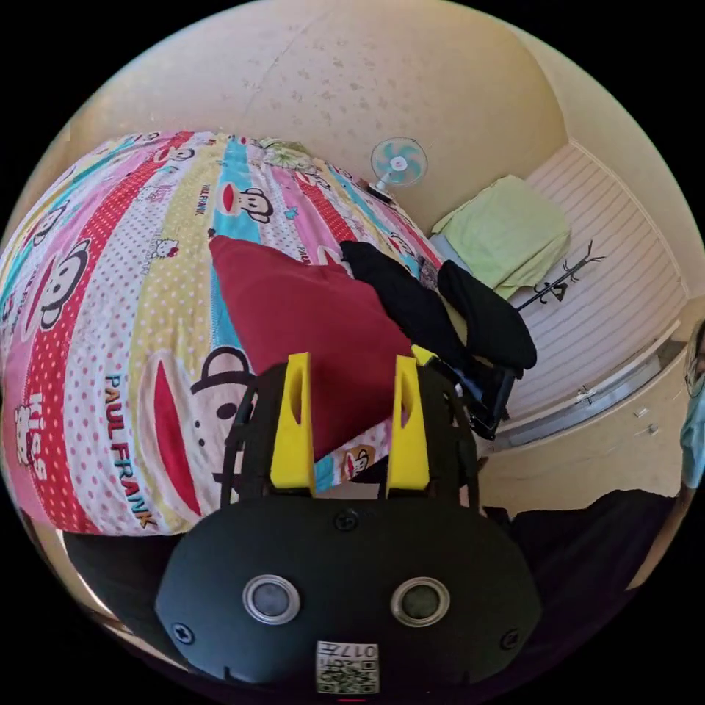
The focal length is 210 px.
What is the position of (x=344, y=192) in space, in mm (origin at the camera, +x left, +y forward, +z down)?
(61, 874, -870)

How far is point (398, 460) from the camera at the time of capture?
6.8 cm

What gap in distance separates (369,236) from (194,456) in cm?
80.1

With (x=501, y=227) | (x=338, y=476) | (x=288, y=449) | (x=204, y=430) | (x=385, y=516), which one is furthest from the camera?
(x=501, y=227)

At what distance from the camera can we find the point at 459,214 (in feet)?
5.695

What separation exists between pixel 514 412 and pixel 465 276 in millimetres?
2369

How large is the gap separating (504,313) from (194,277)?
0.733 meters

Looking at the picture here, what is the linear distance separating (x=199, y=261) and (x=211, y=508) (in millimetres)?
367

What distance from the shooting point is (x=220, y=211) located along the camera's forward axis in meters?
0.352

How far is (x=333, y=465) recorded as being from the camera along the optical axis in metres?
0.257

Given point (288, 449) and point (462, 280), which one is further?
point (462, 280)

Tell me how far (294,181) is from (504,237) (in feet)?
6.442

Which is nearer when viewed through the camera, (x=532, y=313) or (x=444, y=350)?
(x=444, y=350)

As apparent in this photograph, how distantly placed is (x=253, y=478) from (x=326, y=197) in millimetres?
995

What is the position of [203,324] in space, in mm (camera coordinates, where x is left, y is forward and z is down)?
(209, 235, -47)

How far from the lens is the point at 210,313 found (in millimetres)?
248

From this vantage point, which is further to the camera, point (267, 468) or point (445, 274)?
point (445, 274)

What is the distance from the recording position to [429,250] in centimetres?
104.9

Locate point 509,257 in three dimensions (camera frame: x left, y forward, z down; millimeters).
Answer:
(-1476, 1513, -977)

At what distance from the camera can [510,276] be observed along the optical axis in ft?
5.238

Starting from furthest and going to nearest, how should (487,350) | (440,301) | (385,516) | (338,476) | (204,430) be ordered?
(440,301)
(487,350)
(338,476)
(204,430)
(385,516)

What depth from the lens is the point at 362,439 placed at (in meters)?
0.290

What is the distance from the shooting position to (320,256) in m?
0.471
